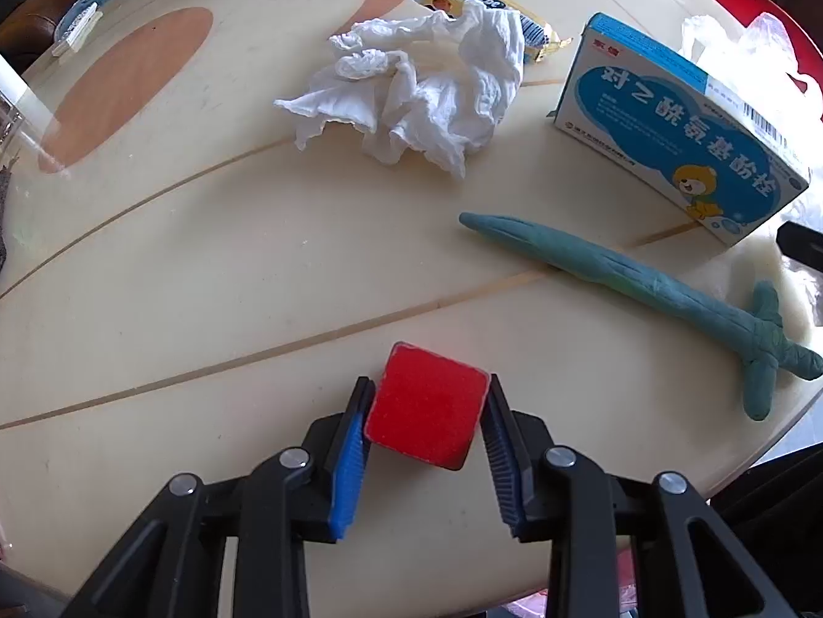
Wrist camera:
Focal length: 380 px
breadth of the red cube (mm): 28
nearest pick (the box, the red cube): red cube
